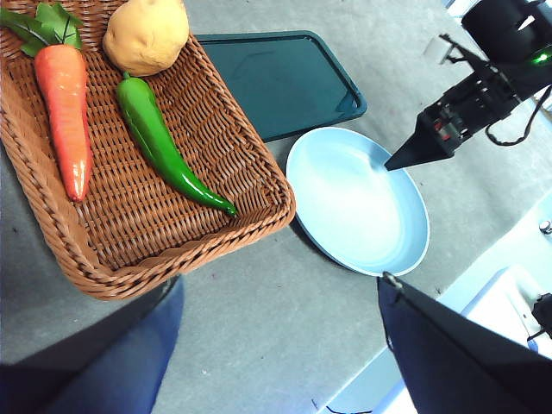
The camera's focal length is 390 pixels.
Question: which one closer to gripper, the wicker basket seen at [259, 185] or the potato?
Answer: The wicker basket.

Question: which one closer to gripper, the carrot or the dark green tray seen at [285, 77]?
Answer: The carrot.

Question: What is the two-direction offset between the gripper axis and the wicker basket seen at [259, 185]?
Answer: Left: 2.2 cm, down: 3.7 cm.

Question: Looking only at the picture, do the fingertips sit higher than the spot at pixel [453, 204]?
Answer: No.

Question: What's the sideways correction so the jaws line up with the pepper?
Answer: Left: 10.8 cm.

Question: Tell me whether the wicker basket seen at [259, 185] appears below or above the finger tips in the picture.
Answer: Above.

